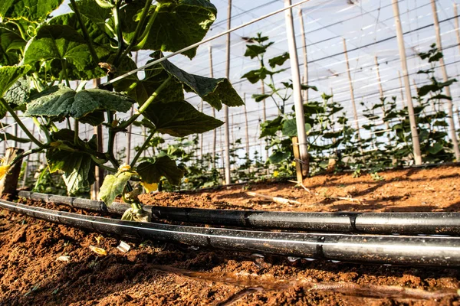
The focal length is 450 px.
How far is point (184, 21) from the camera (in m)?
0.739
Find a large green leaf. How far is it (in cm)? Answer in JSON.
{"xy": [76, 102], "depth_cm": 63.6}
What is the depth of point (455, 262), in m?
0.526
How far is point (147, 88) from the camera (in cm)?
80.1
